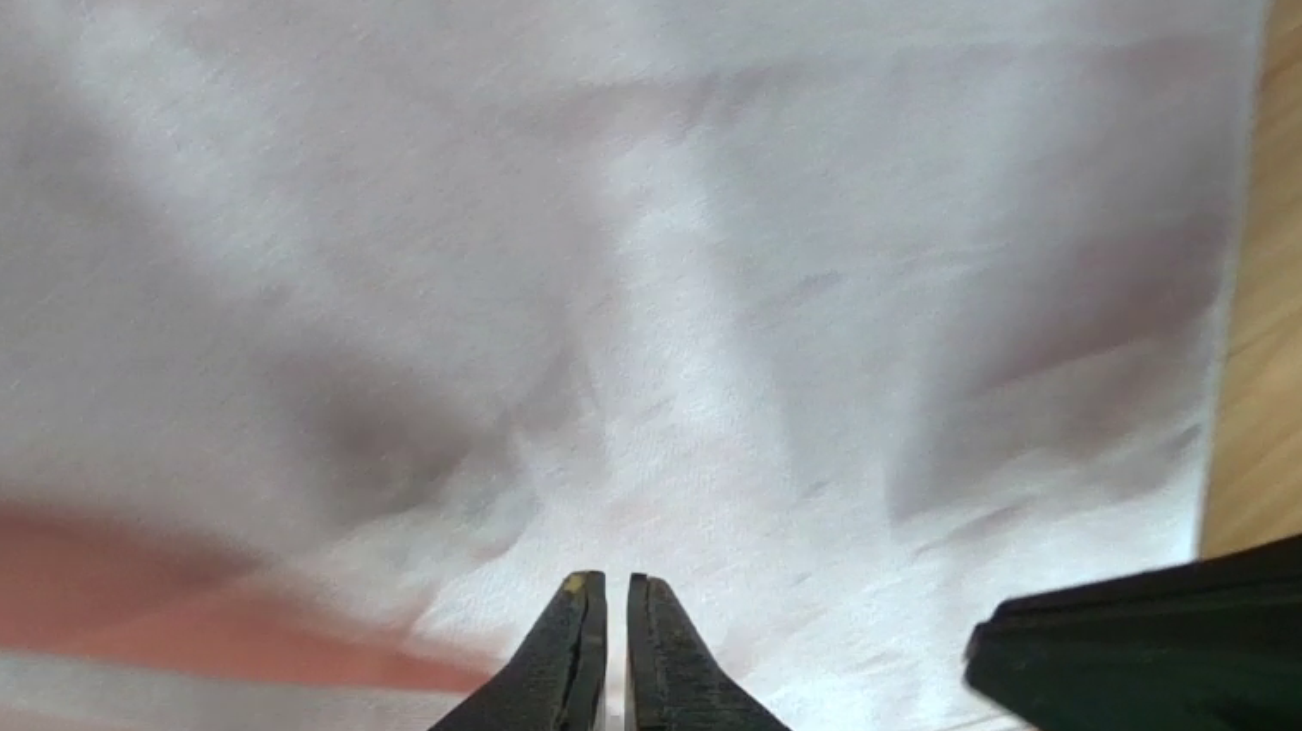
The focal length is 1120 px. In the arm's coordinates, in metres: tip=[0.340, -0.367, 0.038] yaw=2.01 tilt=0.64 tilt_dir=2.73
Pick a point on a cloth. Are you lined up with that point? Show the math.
Cloth: at (319, 229)
Spot straight below the gripper: (540, 522)
Error right in the image ≈ -0.028 m
Error up in the image ≈ 0.049 m
Image right, in the arm's axes = (cos(yaw), sin(yaw)) = (cos(2.01), sin(2.01)) = (-0.425, 0.905)
Image up, in the arm's axes = (-sin(yaw), cos(yaw)) = (-0.905, -0.425)
Move = error right × image right + error up × image up = -0.028 × (-0.425, 0.905) + 0.049 × (-0.905, -0.425) = (-0.032, -0.046) m
Target = tip + move = (0.340, -0.367) + (-0.032, -0.046) = (0.308, -0.413) m
Length of the move = √((-0.032)² + (-0.046)²) = 0.056 m
Lined up (within 0.02 m)? 0.056 ≥ 0.02, so no
